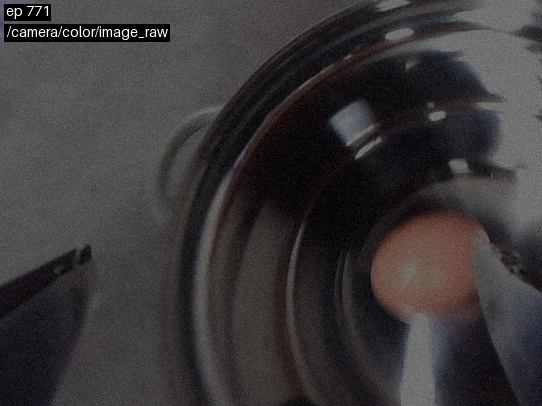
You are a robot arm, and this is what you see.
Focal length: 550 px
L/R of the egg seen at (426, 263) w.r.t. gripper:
right
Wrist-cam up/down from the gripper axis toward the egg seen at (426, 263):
down
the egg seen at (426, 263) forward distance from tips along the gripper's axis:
97 millimeters
